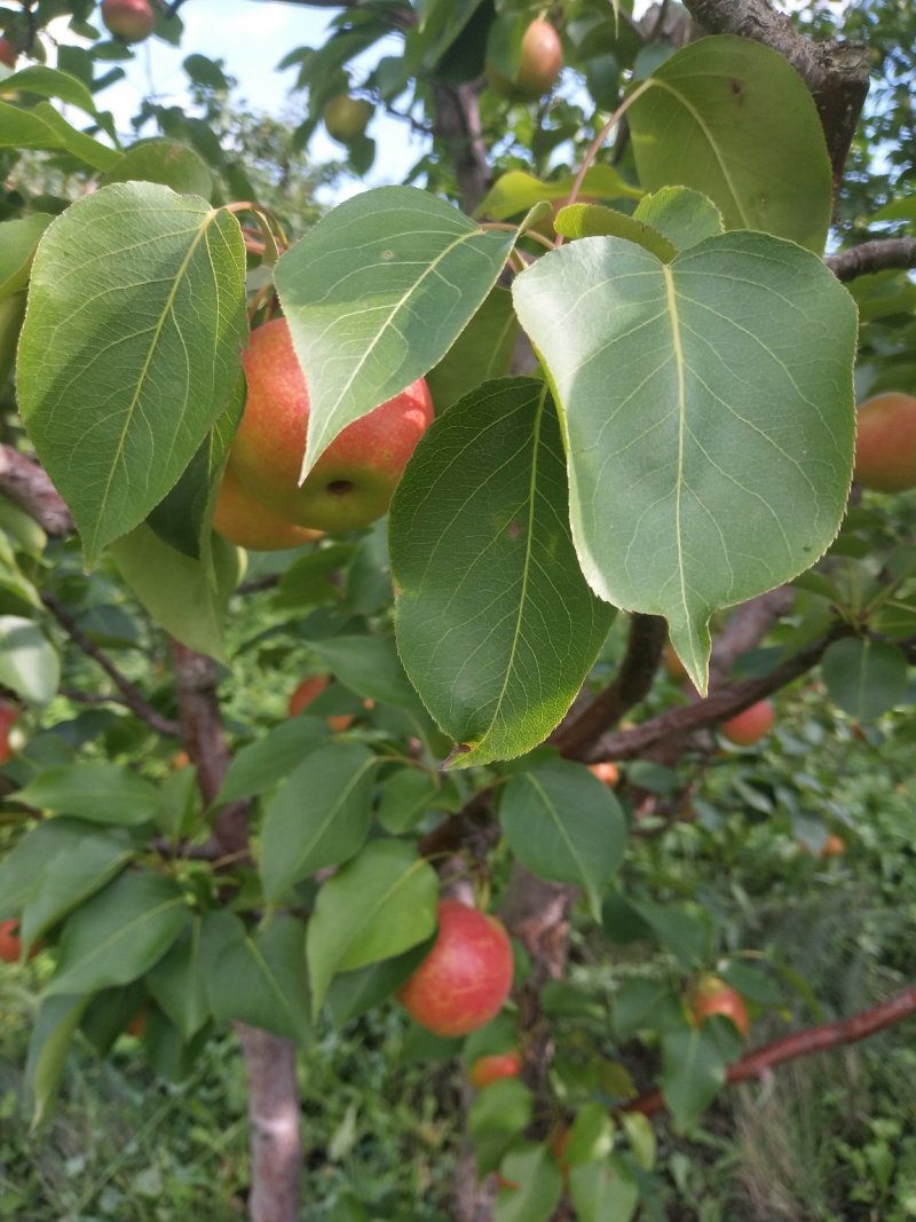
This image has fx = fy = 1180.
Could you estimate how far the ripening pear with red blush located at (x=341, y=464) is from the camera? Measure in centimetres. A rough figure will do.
Roughly 34 centimetres from the viewpoint.
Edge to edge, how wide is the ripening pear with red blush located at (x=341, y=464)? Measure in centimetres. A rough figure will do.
Roughly 6 centimetres.
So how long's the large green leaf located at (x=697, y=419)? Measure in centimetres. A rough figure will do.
I'd guess 10 centimetres.
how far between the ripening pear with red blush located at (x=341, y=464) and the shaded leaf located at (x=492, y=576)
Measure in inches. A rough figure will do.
Best guess: 3 inches.
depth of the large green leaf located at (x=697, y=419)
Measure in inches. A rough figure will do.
Somewhere near 10 inches.
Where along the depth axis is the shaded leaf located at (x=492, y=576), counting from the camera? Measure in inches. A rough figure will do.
Depth: 12 inches.
